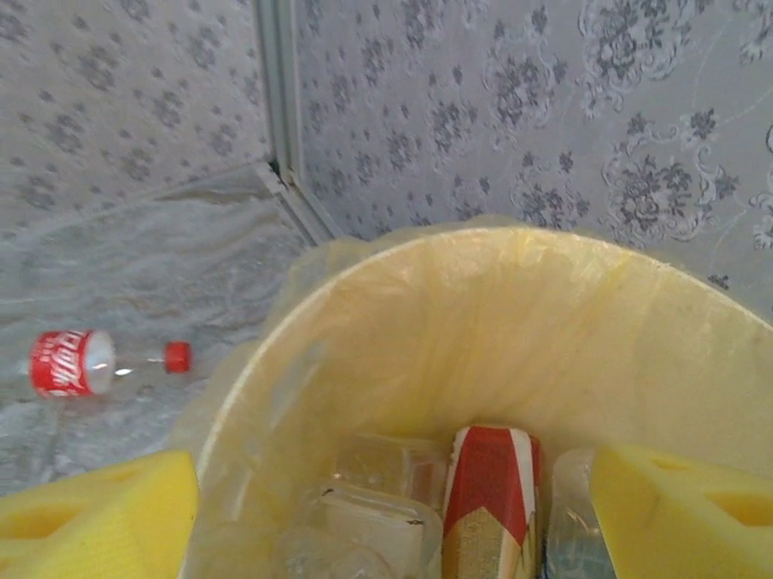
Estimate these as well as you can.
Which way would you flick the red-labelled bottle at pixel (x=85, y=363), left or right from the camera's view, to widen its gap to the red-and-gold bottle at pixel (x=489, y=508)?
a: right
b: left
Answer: b
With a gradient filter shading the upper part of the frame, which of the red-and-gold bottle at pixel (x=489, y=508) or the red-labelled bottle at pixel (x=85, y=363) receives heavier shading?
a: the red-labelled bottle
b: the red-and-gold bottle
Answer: a
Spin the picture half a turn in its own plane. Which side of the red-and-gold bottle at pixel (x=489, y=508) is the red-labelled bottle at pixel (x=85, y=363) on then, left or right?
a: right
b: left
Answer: a
